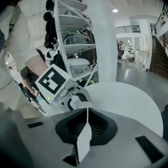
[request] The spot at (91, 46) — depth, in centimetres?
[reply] roughly 63.9 cm
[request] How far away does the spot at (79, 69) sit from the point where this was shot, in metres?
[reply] roughly 0.701 m
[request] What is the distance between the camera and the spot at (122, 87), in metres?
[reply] roughly 0.295 m
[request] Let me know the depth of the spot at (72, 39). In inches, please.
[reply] roughly 19.9 in
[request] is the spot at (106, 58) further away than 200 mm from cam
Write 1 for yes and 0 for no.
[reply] 1
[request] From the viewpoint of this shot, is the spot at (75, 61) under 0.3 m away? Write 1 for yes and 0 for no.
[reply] 0
